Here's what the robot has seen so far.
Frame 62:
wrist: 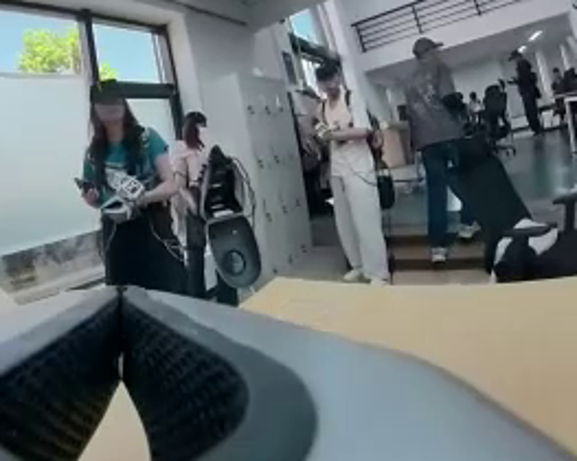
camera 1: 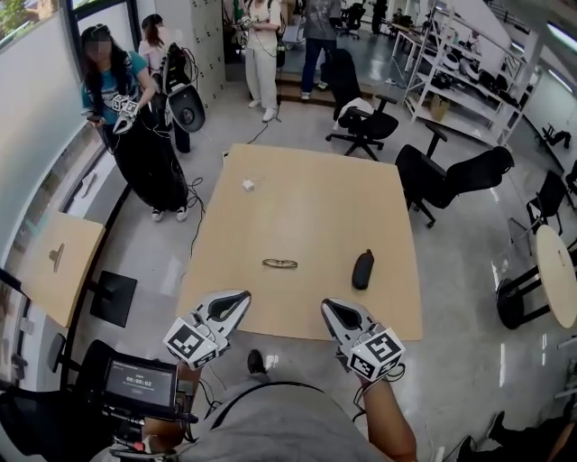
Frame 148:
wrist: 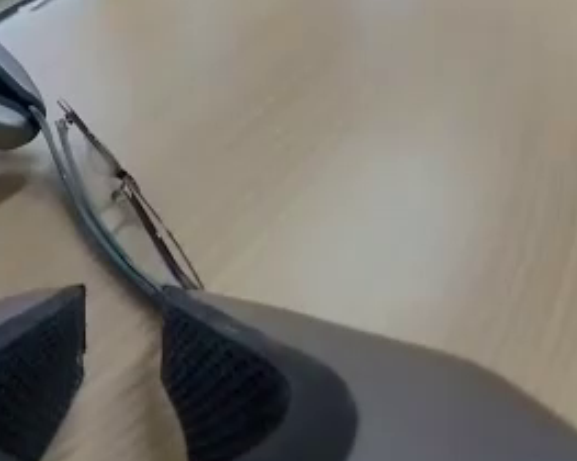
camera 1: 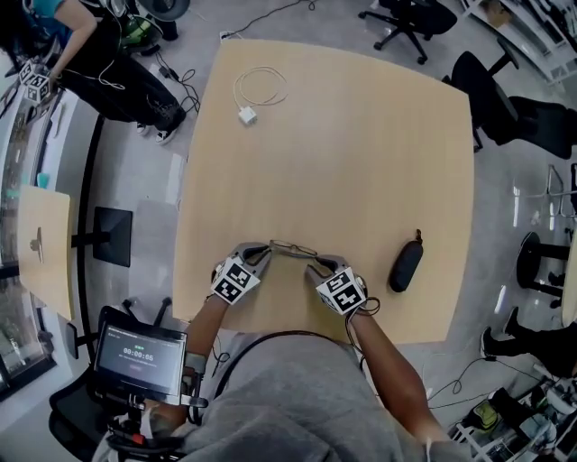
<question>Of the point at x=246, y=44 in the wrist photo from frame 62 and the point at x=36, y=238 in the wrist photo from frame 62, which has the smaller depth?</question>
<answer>The point at x=36, y=238 in the wrist photo from frame 62.</answer>
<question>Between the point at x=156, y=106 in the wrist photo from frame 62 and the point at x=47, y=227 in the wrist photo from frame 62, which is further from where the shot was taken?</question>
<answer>The point at x=156, y=106 in the wrist photo from frame 62.</answer>
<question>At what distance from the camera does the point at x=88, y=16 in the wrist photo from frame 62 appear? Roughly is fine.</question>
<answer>1.9 m.</answer>
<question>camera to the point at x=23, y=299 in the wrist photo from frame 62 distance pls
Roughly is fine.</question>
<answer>1.8 m.</answer>
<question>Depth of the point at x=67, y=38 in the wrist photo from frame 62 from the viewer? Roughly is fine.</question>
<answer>1.8 m.</answer>
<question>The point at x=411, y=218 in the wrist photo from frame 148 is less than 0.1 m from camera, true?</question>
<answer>No.</answer>
